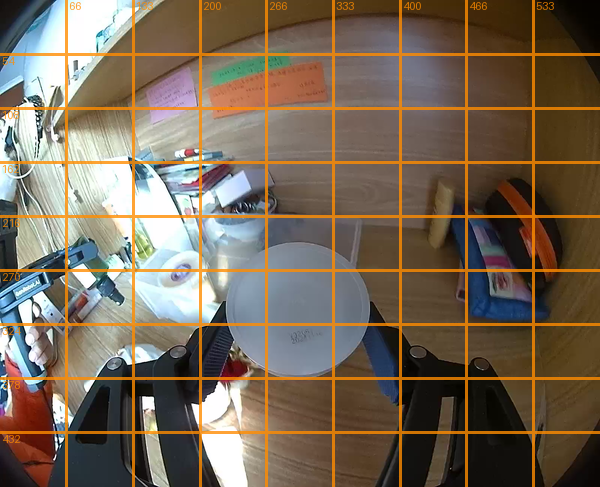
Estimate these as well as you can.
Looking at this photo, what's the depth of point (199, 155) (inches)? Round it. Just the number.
14
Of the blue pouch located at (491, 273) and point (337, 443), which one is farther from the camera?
blue pouch located at (491, 273)
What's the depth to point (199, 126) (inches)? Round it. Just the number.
15
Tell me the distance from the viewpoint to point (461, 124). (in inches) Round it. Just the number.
9
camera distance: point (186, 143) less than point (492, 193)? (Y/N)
N
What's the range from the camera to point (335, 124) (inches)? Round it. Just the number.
12
